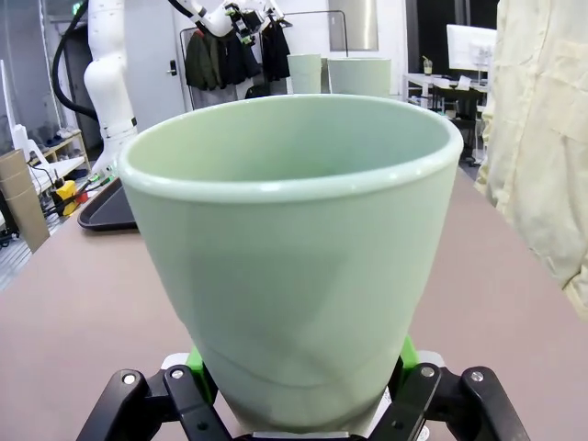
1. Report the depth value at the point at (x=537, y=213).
42.4 cm.
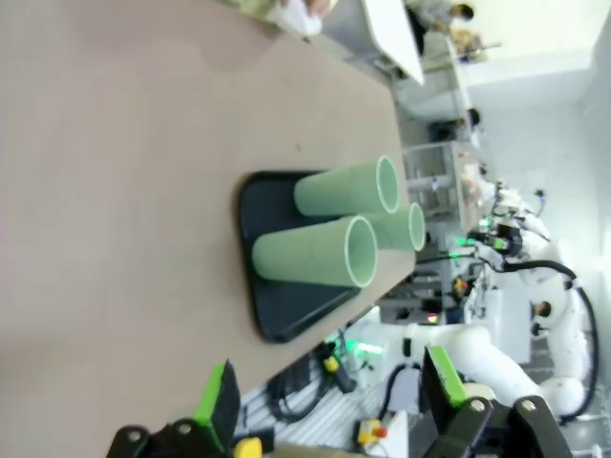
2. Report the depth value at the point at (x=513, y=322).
205.2 cm.
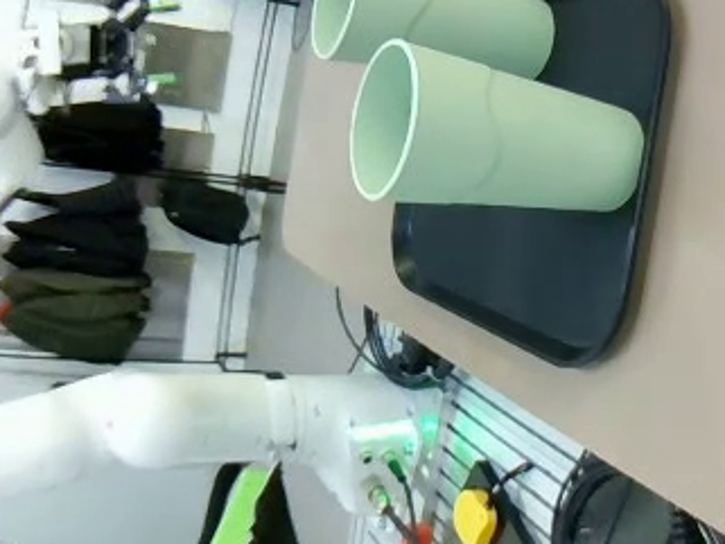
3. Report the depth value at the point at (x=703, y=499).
39.9 cm.
